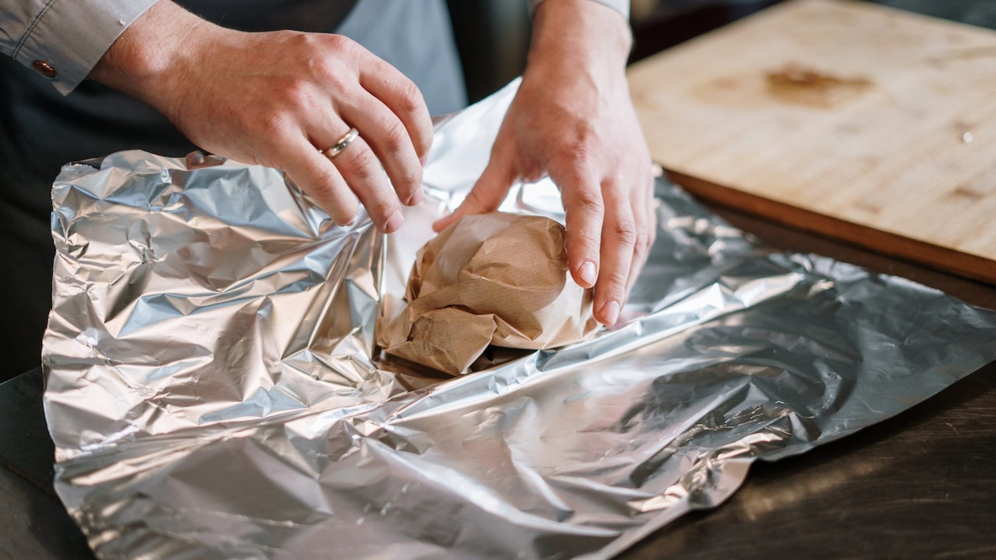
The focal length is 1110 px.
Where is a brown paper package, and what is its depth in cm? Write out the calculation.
Pixel: (487, 294)
Opposite edges: (378, 328), (567, 268)
Apparent size = √((567 - 378)² + (328 - 268)²) = 198 px
Real size ≈ 12.0 cm
Distance from the camera = focal length × real size / apparent size = 1110 × 12.0 / 198 = 67.3 cm
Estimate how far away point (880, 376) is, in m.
0.67
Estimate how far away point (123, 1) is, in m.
0.64
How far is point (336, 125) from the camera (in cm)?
64.2
